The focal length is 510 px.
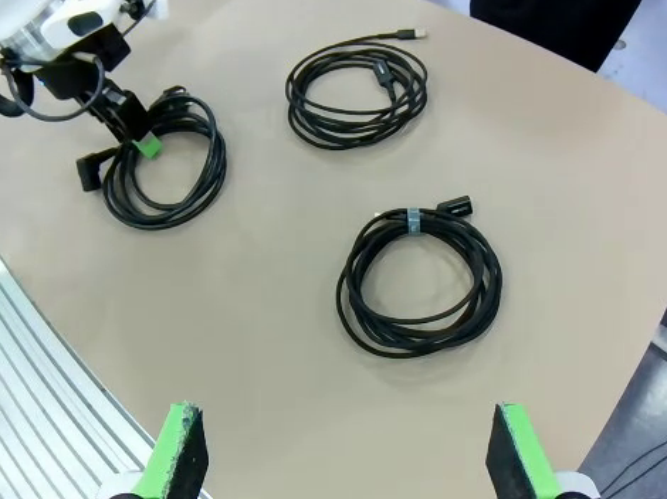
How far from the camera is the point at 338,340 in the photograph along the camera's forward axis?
0.436 meters

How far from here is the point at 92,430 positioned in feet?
1.915

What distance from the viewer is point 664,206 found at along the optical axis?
439 millimetres

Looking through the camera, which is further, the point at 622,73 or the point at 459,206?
the point at 622,73

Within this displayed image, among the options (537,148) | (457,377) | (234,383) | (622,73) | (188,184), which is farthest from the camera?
(622,73)

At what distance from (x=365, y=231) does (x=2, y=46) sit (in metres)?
0.391

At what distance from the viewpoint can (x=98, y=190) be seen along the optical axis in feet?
1.854

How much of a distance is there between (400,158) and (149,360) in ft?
1.037

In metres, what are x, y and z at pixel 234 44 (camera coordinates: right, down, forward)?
(-0.130, -0.274, 0.639)

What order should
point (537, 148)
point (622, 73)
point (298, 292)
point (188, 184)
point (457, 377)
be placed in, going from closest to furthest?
1. point (457, 377)
2. point (298, 292)
3. point (537, 148)
4. point (188, 184)
5. point (622, 73)

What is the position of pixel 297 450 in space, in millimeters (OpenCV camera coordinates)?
(-30, 164, 397)

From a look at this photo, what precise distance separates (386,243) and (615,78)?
65.72 inches

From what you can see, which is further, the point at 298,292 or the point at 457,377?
the point at 298,292

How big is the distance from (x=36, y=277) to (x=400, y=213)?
416 millimetres

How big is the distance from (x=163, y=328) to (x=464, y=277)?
0.284 m

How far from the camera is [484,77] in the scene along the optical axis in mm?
545

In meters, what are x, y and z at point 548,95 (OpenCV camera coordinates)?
(0.237, -0.174, 0.520)

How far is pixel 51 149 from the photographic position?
0.620m

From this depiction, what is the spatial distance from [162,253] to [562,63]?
499 millimetres

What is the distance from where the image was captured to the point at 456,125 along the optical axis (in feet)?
1.704

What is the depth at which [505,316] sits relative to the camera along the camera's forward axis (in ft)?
1.377

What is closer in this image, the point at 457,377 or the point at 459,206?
the point at 457,377

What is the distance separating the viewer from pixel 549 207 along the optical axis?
0.460m
